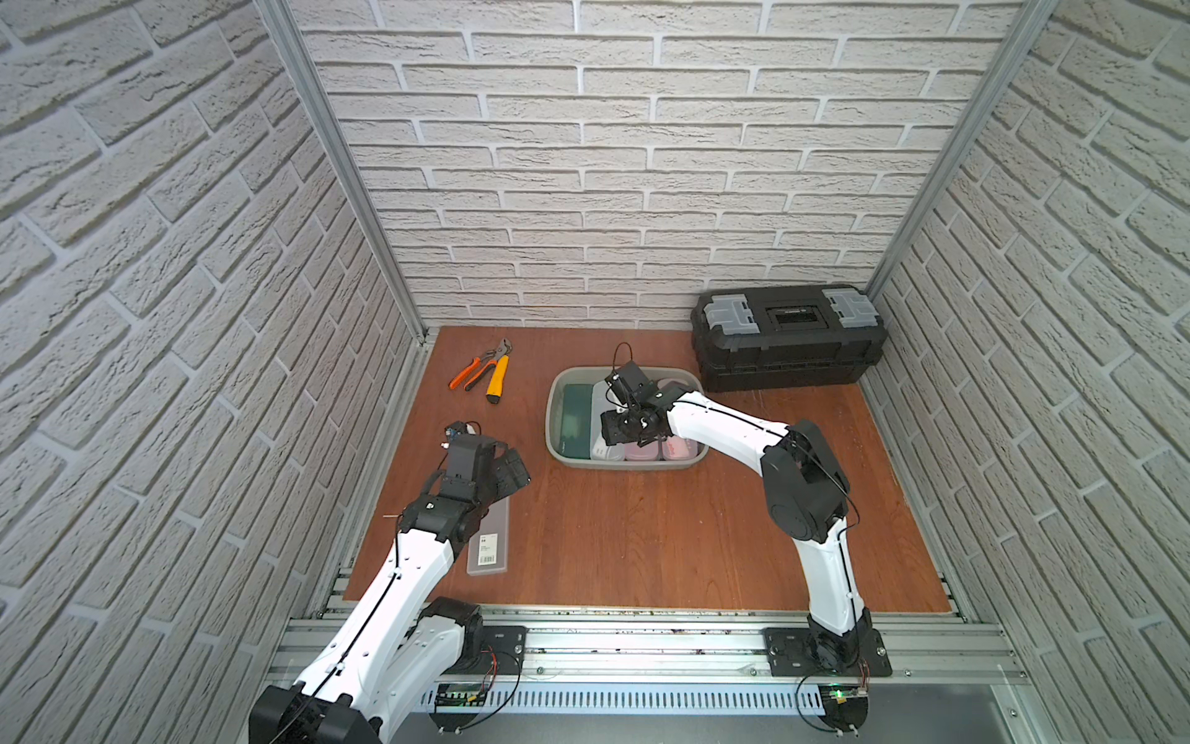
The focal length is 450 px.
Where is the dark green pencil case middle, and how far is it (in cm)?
(576, 433), 100.2 cm
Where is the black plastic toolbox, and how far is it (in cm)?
(785, 338), 99.9 cm
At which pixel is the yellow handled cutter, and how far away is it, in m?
(494, 393), 1.090 m
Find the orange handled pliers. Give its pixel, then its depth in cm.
(470, 374), 112.6 cm
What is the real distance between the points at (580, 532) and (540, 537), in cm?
7.8
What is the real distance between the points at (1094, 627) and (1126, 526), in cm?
15.9
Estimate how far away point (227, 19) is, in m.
0.64
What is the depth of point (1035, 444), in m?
0.71
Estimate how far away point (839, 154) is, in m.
0.90
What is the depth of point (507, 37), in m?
0.74
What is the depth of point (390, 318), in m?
1.13
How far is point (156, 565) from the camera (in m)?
0.55
